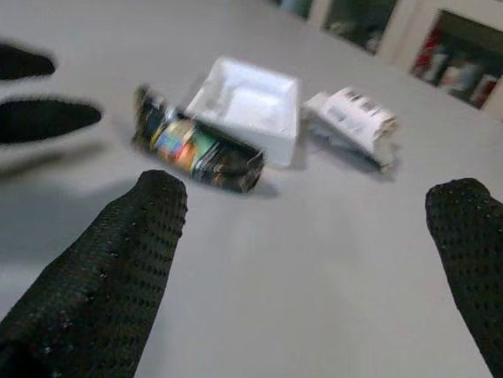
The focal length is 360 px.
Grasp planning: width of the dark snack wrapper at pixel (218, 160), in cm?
4.1 centimeters
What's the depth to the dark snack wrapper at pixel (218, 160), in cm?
27.6 centimeters
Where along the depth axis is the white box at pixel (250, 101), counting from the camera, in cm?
41.9 centimeters
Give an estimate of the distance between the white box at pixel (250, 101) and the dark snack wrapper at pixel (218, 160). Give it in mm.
159 millimeters
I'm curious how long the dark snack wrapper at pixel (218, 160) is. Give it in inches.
4.3 inches
